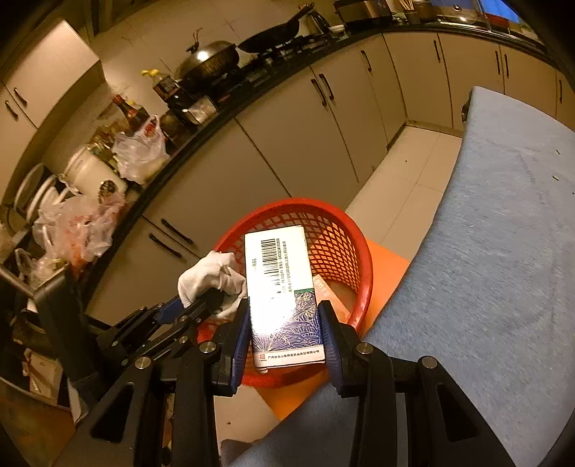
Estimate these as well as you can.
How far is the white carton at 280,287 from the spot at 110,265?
About 24.9 inches.
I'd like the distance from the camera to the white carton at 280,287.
About 4.5 inches.
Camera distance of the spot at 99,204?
About 17.0 inches.
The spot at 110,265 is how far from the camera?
About 19.6 inches.
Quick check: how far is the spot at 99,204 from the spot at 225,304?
About 21.0 inches.
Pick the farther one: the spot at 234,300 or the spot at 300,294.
The spot at 234,300.
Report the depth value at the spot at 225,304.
About 7.5 inches.
